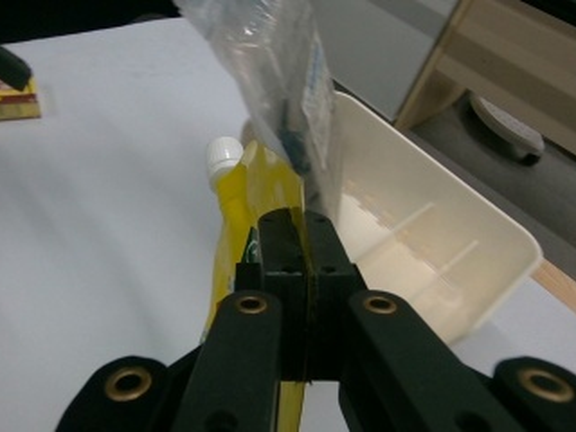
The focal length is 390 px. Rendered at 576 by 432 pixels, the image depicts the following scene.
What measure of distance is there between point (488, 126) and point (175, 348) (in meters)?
1.80

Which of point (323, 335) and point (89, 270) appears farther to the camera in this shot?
point (89, 270)

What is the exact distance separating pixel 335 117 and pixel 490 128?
5.712 feet

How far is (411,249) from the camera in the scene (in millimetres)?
396

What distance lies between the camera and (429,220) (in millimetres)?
374

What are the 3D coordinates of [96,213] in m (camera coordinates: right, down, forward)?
(-0.172, -0.002, 0.337)

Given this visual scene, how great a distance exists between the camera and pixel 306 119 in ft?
0.83

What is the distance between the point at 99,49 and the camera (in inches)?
19.69

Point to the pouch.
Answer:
(234, 236)

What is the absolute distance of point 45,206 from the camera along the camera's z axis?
32.8 cm

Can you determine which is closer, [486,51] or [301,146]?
[301,146]

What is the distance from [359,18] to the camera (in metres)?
1.49

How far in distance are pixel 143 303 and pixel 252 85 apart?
190 mm

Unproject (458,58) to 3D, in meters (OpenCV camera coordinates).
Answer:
(0.567, -0.528, 1.353)

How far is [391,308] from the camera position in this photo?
0.07 metres

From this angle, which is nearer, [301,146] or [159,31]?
[301,146]

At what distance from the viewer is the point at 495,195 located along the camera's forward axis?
1.53m

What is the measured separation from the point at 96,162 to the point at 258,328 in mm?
369
